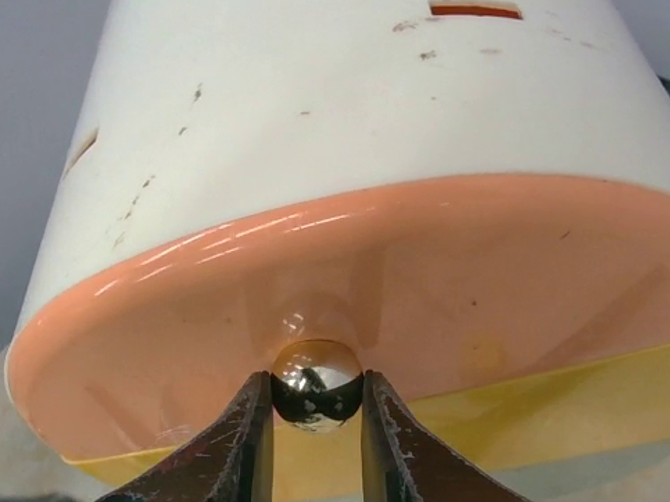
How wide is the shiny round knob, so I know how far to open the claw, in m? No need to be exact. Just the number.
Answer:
0.02
